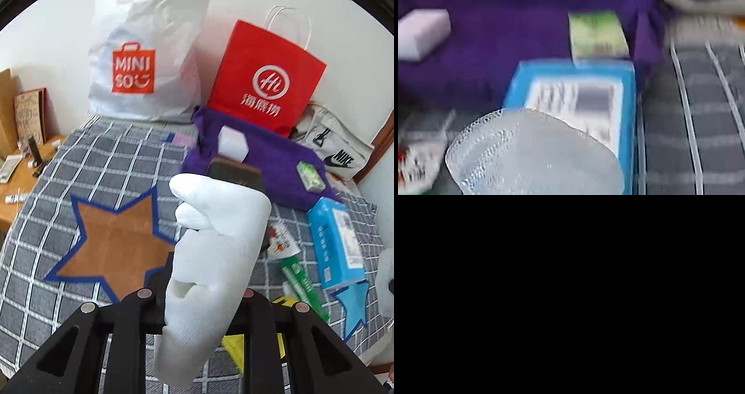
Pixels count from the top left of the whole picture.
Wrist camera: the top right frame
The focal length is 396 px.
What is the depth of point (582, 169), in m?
0.141
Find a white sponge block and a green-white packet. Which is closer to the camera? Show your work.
White sponge block: pixel (414, 35), depth ≈ 41.2 cm
Green-white packet: pixel (598, 35), depth ≈ 36.0 cm
Depths: 36.0 < 41.2
Closer: green-white packet
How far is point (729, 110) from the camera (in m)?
0.305
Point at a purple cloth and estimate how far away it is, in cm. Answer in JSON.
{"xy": [502, 32], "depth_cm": 45.1}
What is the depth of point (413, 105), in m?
0.374
